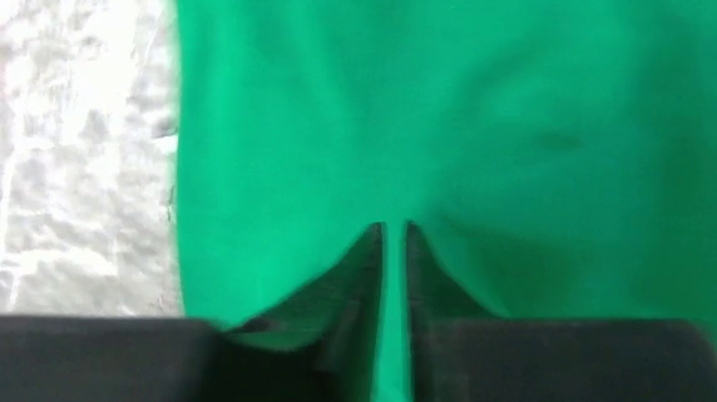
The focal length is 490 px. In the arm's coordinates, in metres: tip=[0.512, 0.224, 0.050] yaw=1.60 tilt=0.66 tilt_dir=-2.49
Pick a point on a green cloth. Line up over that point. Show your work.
Green cloth: pixel (502, 39)
Going straight down, the gripper lands at: (420, 209)
Gap right in the image ~ 0.025 m
Gap up in the image ~ 0.057 m
Image right, in the arm's axes = (cos(yaw), sin(yaw)) = (cos(1.60), sin(1.60)) = (-0.029, 1.000)
Image up, in the arm's axes = (-sin(yaw), cos(yaw)) = (-1.000, -0.029)
Move = gap right * image right + gap up * image up = 0.025 * (-0.029, 1.000) + 0.057 * (-1.000, -0.029) = (-0.058, 0.023) m
New position = tip + move = (0.512, 0.224) + (-0.058, 0.023) = (0.454, 0.247) m
Length of the move = sqrt((-0.058)**2 + 0.023**2) = 0.062 m
Already lined up (within 0.02 m)? 0.062 >= 0.02, so no
